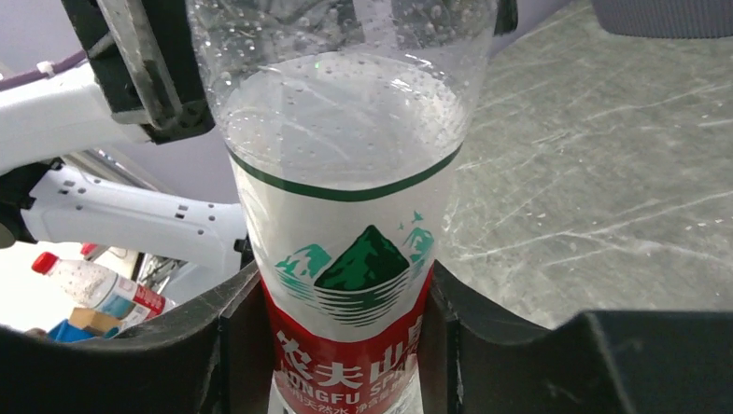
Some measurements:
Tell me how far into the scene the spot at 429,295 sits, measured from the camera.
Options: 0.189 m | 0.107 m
0.107 m
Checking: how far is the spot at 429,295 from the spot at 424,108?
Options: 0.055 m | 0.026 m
0.055 m
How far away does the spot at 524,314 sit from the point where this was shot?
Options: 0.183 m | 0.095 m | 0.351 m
0.351 m
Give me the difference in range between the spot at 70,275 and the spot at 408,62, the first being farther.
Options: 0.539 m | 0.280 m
0.539 m
